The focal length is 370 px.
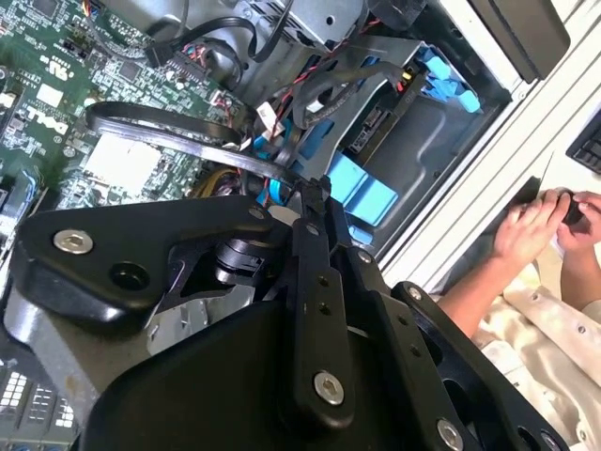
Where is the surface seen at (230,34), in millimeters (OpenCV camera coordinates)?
(-53, -148, 287)

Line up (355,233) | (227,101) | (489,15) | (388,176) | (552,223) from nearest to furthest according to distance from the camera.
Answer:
(489,15)
(355,233)
(388,176)
(227,101)
(552,223)

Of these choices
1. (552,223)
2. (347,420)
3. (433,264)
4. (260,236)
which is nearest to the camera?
(347,420)

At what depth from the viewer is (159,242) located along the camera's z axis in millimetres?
80

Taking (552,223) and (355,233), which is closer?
(355,233)

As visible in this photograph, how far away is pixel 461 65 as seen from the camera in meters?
0.209

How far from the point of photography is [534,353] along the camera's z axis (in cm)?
69.4

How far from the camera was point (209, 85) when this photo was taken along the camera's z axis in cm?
29.6

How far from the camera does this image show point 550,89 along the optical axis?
43.7cm

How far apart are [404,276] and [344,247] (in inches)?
16.25

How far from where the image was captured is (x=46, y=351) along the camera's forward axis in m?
0.064

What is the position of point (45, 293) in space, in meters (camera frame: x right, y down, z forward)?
(-0.044, 0.012, 0.064)

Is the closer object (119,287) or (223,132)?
(119,287)

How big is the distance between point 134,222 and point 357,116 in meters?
0.161

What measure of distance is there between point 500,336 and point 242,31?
0.722 meters

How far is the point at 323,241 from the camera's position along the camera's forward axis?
4.54 inches

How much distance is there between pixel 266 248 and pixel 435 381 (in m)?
0.055

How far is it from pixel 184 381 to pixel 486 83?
226 millimetres

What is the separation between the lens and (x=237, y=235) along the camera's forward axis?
10.2cm

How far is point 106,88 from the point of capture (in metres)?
0.273

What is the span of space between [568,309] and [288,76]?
2.409 ft

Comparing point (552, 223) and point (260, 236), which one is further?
point (552, 223)

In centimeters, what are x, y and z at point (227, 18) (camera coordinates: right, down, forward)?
(-5.2, -15.1, 27.0)
